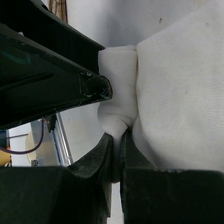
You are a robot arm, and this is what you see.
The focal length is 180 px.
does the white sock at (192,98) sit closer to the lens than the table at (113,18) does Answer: Yes.
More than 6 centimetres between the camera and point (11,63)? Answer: Yes.
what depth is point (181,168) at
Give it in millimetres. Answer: I'd estimate 109 millimetres.
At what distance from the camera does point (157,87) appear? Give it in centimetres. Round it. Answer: Depth: 12 centimetres.
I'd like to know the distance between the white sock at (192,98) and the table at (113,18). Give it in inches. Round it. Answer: It's about 5 inches.
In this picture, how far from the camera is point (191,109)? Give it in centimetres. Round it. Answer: Point (191,109) sits about 10 centimetres away.
